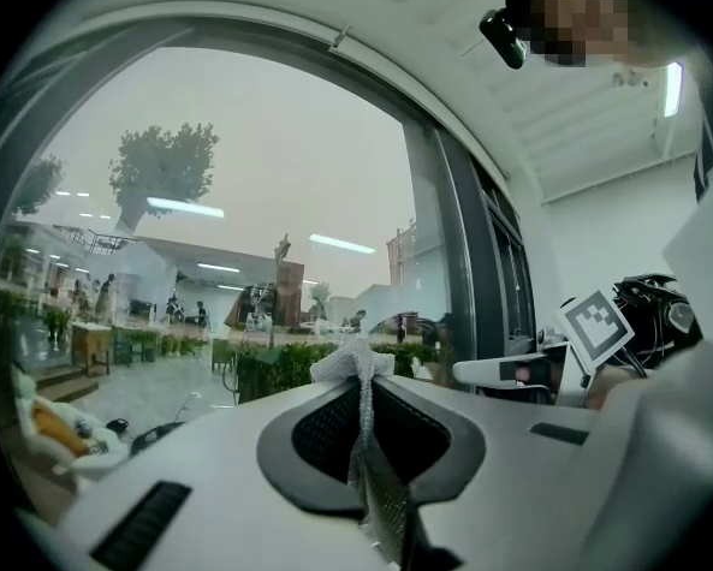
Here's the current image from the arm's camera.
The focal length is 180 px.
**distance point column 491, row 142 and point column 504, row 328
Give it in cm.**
144.7 centimetres

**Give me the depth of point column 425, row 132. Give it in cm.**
104.0 centimetres

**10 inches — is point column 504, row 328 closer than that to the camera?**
No

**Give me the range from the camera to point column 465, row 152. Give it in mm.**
784 millimetres

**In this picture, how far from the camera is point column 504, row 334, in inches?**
21.8 inches

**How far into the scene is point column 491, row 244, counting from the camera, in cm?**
65.0 centimetres

